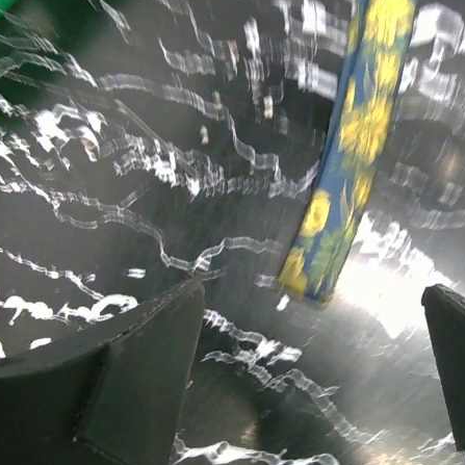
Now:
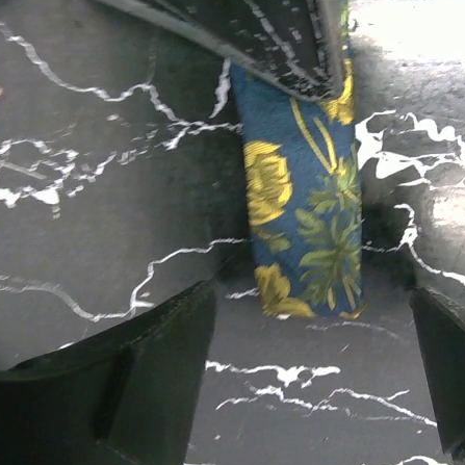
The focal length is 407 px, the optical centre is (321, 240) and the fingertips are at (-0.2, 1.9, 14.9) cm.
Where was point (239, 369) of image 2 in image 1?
[237, 329]
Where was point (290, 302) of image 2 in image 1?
[299, 278]
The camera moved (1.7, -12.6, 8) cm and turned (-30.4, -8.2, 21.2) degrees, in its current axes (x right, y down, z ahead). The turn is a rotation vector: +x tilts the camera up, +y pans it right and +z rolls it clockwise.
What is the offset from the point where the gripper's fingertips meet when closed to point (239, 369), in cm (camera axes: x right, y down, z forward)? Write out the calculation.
In image 1: (237, 329)
Lens distortion: small
With the camera's turn undone = (237, 329) rotated by (30.4, 8.2, -21.2) degrees = (293, 126)
Parallax in y = 126 − 369 = -243 px
Pixels from centre = 126 − 240 = -114 px
Depth = (focal length × move down − pixels from centre × move ahead) ÷ parallax = (407 × (-12.6) − (-114) × 8) ÷ (-243) = (-5128.2 − (-912)) ÷ (-243) = -4216.2 ÷ (-243) = 17.4 cm
Right of the camera = (x − centre x) × depth ÷ focal length = (239 − 321) × 17.4 ÷ 407 = -3.5 cm
Down from the camera = (y − centre y) × depth ÷ focal length = (369 − 240) × 17.4 ÷ 407 = 5.5 cm
From the fingertips = (right, down, depth) − fingertips = (-3.5, 5.5, 17.4) − (-0.2, 1.9, 14.9) = (-3.3, 3.6, 2.5) cm
If I closed now, would that point be between the fingertips? no
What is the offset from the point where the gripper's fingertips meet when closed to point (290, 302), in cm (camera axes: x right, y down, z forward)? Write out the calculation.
In image 1: (299, 278)
Lens distortion: small
With the camera's turn undone = (299, 278) rotated by (30.4, 8.2, -21.2) degrees = (332, 49)
Parallax in y = 49 − 302 = -253 px
Pixels from centre = 49 − 240 = -191 px
Depth = (focal length × move down − pixels from centre × move ahead) ÷ parallax = (407 × (-12.6) − (-191) × 8) ÷ (-253) = (-5128.2 − (-1528)) ÷ (-253) = -3600.2 ÷ (-253) = 14.2 cm
Right of the camera = (x − centre x) × depth ÷ focal length = (290 − 321) × 14.2 ÷ 407 = -1.1 cm
Down from the camera = (y − centre y) × depth ÷ focal length = (302 − 240) × 14.2 ÷ 407 = 2.2 cm
From the fingertips = (right, down, depth) − fingertips = (-1.1, 2.2, 14.2) − (-0.2, 1.9, 14.9) = (-0.9, 0.3, -0.7) cm
If I closed now, would that point be between the fingertips? yes
